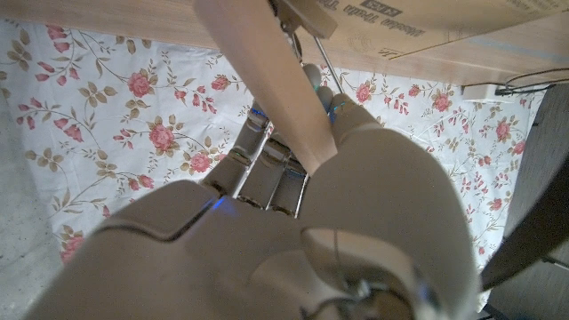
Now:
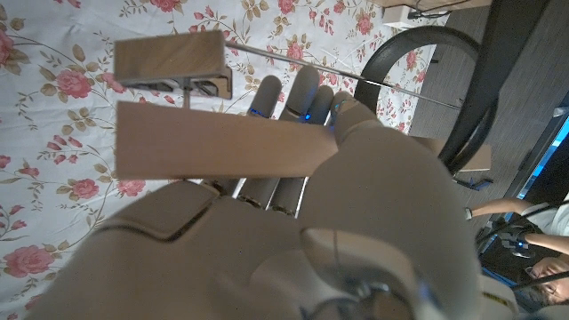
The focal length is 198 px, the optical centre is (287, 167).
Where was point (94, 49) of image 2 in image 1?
[217, 138]
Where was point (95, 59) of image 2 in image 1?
[217, 145]
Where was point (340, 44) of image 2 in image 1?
[415, 121]
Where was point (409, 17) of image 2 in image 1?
[496, 93]
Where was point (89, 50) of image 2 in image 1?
[214, 139]
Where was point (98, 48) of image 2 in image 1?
[220, 138]
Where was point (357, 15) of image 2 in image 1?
[433, 95]
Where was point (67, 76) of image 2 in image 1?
[197, 157]
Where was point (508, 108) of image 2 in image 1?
out of view
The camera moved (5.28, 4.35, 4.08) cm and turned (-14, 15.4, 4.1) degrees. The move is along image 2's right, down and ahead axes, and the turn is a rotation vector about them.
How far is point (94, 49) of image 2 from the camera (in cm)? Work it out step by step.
In image 1: (217, 138)
Lens distortion: small, but non-square pixels can throw off triangulation
Estimated depth ≈ 38.8 cm
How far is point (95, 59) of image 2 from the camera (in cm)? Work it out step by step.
In image 1: (217, 145)
Lens distortion: small, but non-square pixels can throw off triangulation
Estimated depth ≈ 39.4 cm
